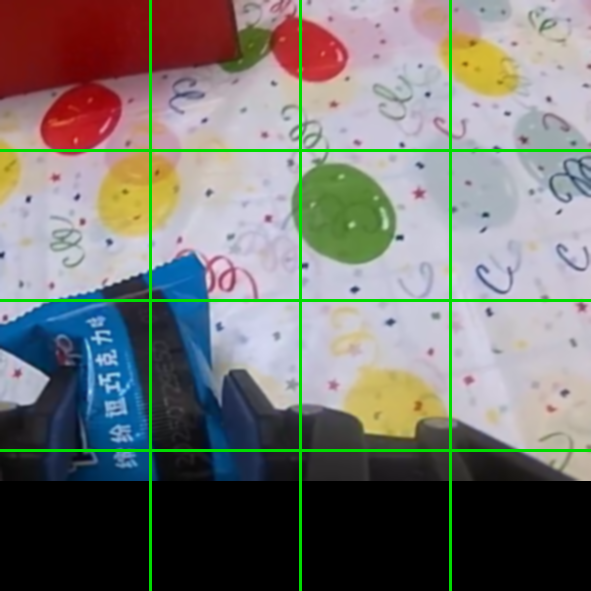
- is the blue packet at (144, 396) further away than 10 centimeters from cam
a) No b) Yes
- b
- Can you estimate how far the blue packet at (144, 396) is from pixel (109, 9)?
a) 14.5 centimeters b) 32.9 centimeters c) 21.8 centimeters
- c
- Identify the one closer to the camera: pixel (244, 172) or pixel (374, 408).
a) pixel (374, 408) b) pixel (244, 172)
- a
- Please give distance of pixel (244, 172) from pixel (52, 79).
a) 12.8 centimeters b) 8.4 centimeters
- a
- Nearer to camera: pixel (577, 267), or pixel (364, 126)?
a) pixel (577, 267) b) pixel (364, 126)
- a
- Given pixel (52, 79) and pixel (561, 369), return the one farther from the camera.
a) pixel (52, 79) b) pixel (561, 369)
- a
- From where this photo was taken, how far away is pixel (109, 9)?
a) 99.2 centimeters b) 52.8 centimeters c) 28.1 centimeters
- c
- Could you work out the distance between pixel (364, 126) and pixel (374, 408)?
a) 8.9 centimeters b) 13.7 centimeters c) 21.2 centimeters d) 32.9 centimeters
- b
